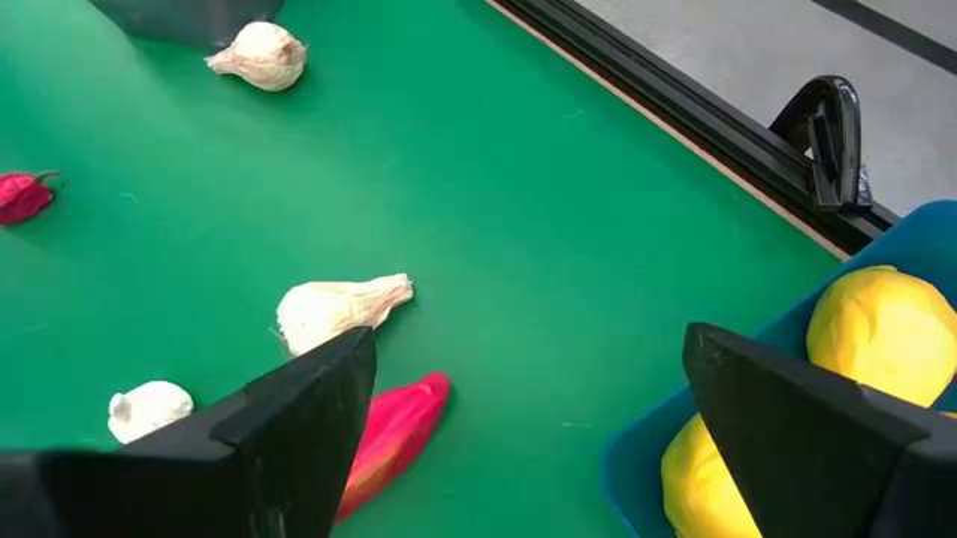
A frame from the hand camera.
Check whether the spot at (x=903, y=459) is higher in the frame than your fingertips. No.
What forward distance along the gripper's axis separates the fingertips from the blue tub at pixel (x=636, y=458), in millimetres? Approx. 88 mm.
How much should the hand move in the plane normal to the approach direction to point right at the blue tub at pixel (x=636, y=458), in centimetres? It's 6 cm to the right and 11 cm down.
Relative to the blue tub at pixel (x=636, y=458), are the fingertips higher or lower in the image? In the image, the fingertips appear higher than the blue tub at pixel (x=636, y=458).
